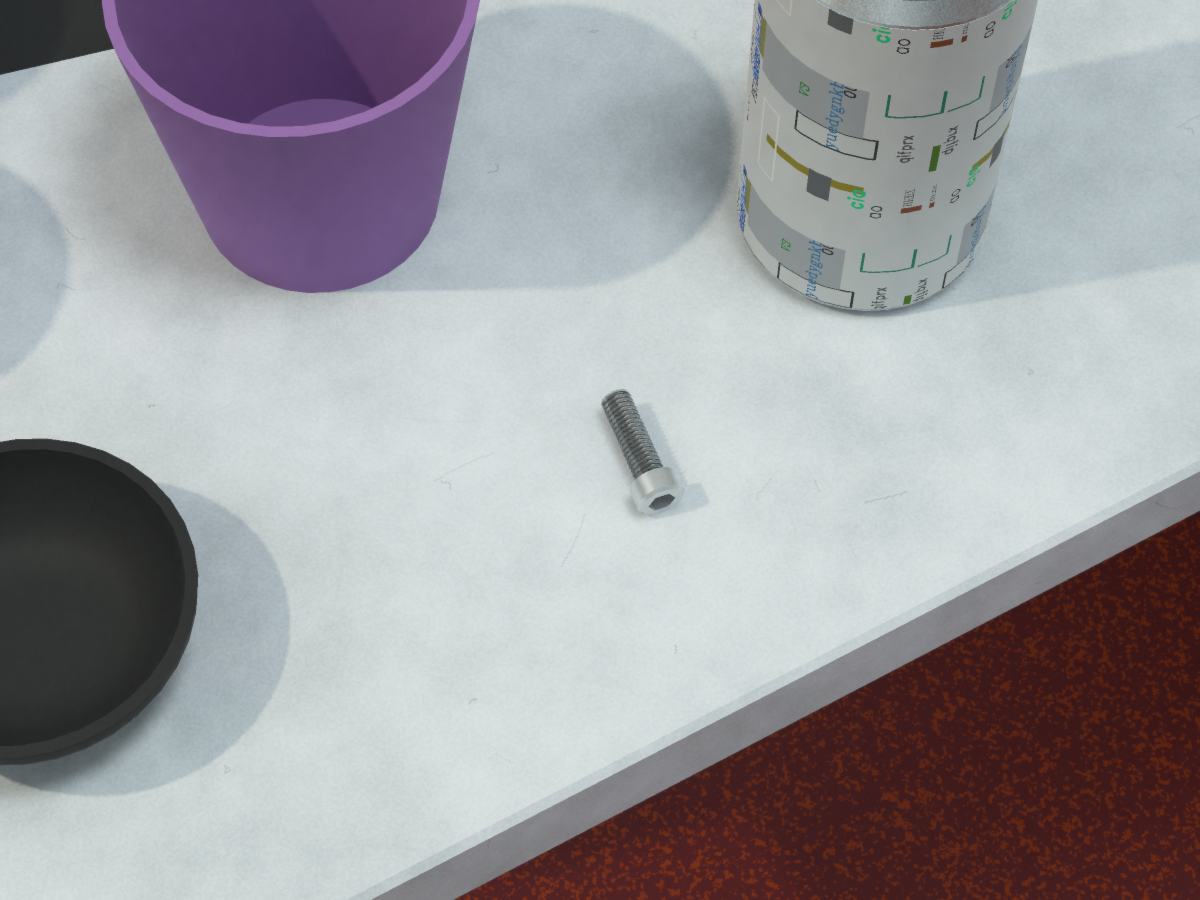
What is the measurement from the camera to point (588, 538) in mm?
669

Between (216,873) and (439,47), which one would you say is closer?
(216,873)

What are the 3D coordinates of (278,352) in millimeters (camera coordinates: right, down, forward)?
(-82, -25, 696)

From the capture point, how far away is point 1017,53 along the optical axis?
632 mm

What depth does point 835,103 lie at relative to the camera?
630 mm

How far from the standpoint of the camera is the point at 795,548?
0.668m

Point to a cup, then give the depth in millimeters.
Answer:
(303, 73), 725 millimeters

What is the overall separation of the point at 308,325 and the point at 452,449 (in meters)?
0.053

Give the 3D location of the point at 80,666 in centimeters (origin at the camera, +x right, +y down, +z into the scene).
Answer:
(-12.4, 5.2, 64.6)

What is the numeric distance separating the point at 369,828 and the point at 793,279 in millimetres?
181

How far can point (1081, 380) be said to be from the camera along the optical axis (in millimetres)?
694

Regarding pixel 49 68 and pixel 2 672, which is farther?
pixel 49 68

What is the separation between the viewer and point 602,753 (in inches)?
25.19

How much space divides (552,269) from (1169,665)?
2.748 feet

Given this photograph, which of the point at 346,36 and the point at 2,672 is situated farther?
the point at 346,36

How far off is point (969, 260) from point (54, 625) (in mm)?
250

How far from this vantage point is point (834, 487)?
2.222ft

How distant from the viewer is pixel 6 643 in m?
0.649
